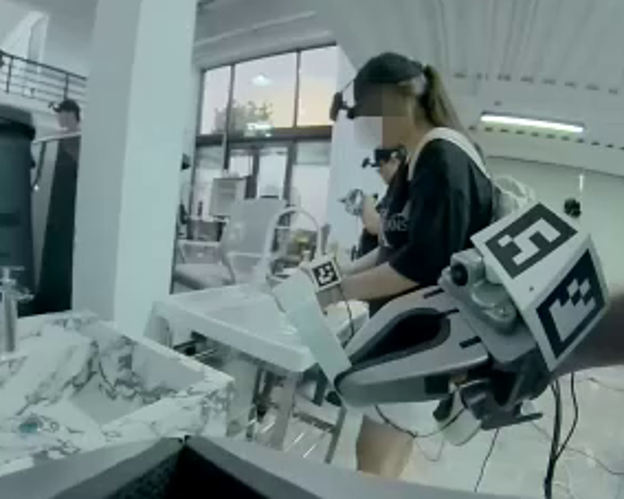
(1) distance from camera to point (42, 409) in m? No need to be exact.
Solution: 0.47
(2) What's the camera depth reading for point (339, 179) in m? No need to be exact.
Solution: 5.15
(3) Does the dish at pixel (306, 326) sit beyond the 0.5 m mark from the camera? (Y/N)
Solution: N
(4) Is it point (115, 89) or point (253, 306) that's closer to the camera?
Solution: point (115, 89)
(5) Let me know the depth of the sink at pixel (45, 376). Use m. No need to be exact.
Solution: 0.48
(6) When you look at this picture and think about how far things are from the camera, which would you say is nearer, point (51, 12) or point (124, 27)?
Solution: point (124, 27)
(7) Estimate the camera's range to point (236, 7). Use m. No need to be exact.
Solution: 4.43
